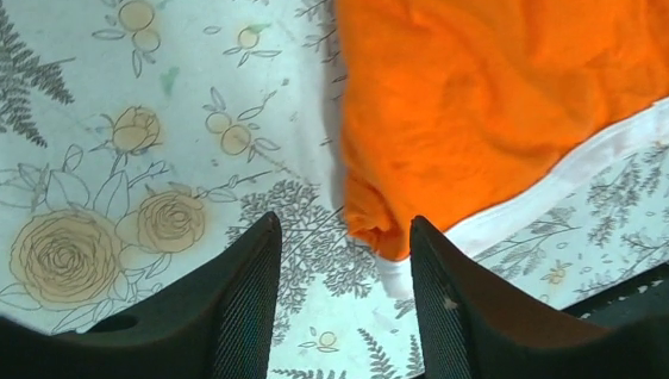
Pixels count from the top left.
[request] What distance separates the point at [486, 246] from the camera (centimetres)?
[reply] 23.2 centimeters
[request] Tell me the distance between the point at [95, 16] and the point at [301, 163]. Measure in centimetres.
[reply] 9.8 centimeters
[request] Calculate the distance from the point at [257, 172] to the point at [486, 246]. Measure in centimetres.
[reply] 10.8 centimeters
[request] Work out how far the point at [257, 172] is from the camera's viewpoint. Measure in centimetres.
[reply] 22.0 centimeters
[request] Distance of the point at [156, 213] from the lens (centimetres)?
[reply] 21.2 centimeters
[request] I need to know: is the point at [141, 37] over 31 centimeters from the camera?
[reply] nope
